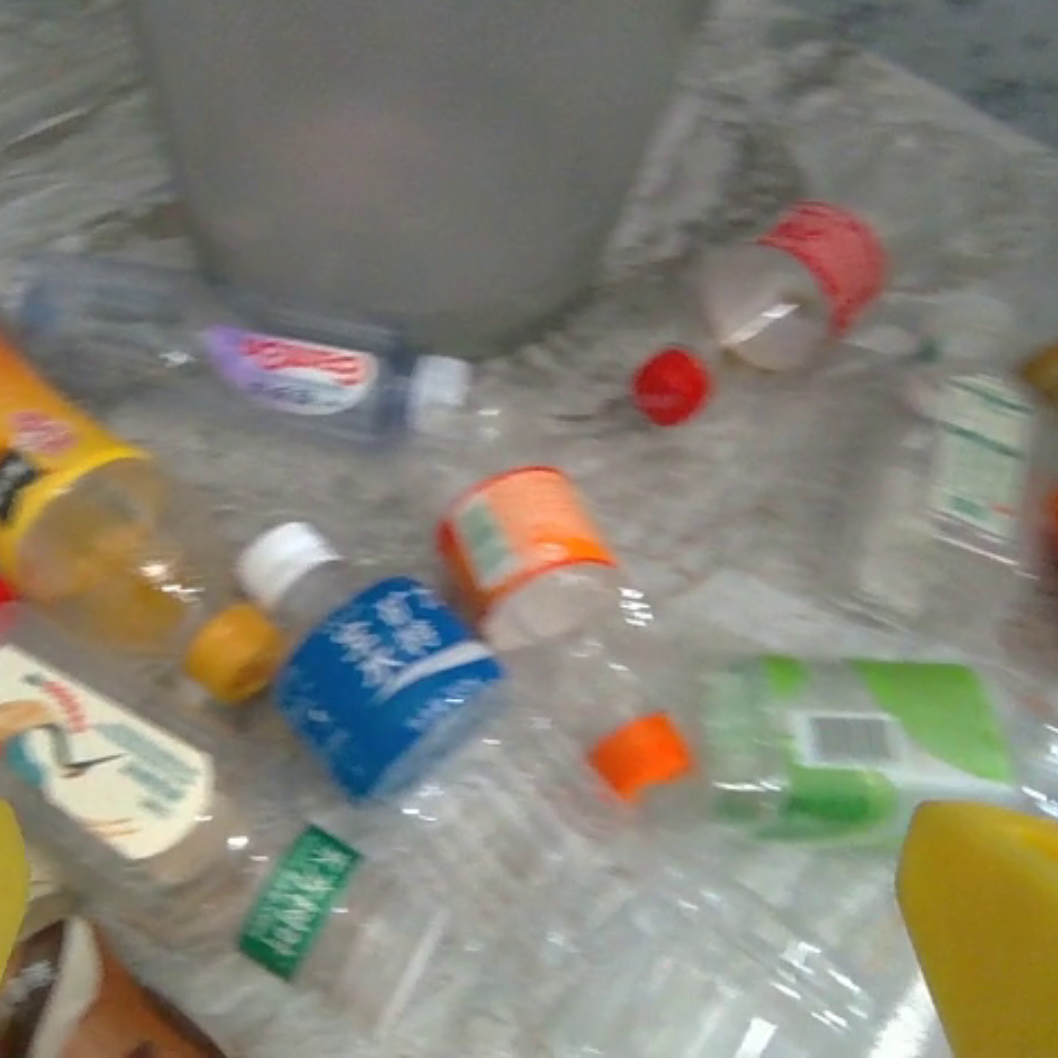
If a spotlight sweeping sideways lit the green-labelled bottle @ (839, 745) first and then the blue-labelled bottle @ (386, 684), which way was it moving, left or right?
left

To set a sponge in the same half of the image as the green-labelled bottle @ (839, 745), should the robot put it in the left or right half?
right

